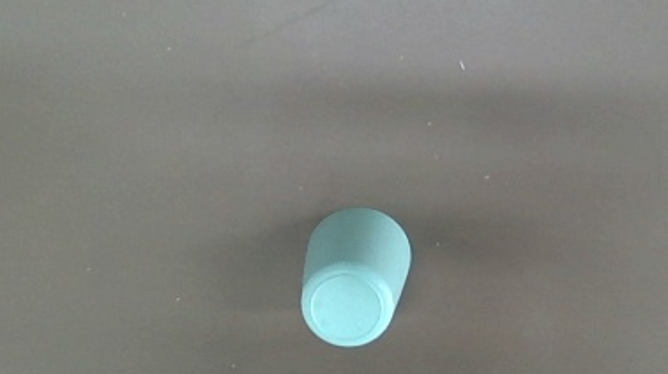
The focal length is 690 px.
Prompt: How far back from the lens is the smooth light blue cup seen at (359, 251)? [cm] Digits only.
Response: 42.7

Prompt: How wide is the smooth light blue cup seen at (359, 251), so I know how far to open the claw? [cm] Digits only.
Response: 6.2

